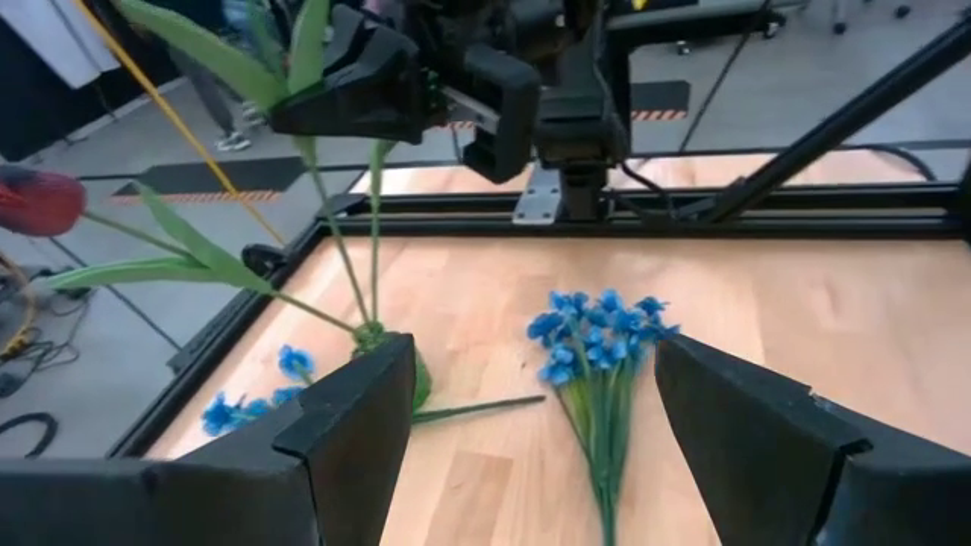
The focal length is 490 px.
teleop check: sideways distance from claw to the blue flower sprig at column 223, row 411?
239 mm to the left
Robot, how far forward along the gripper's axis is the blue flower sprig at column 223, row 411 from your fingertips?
Around 257 mm
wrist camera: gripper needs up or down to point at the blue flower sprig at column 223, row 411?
Down
